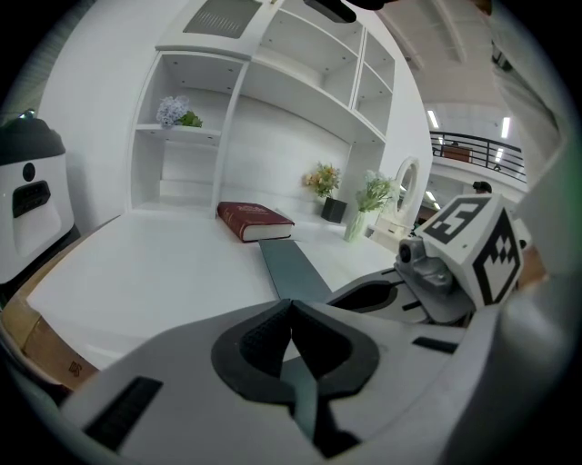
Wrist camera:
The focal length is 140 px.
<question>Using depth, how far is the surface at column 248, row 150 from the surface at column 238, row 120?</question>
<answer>5.7 in</answer>
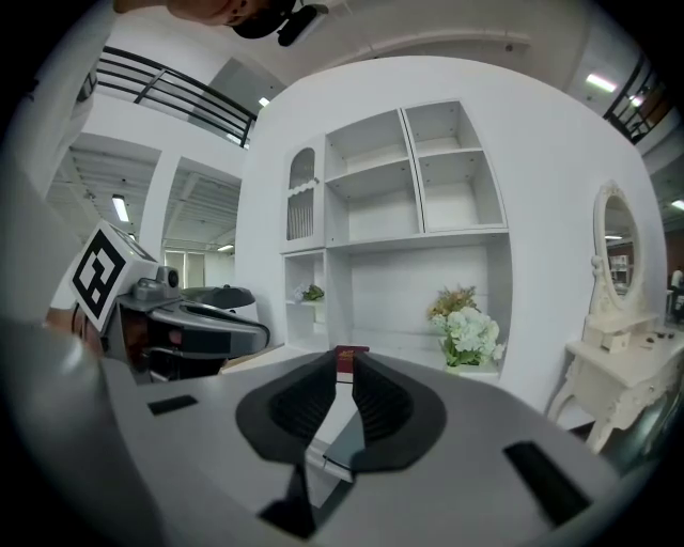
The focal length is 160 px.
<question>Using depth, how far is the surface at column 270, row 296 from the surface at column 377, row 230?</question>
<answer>39.9 in</answer>
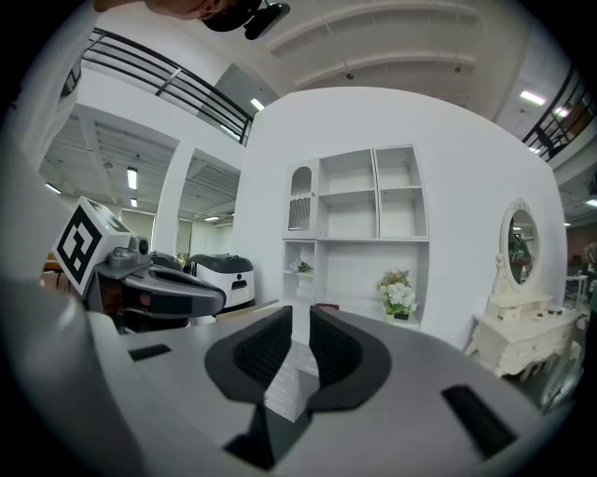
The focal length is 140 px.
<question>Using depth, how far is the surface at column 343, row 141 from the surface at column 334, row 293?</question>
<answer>55.0 in</answer>
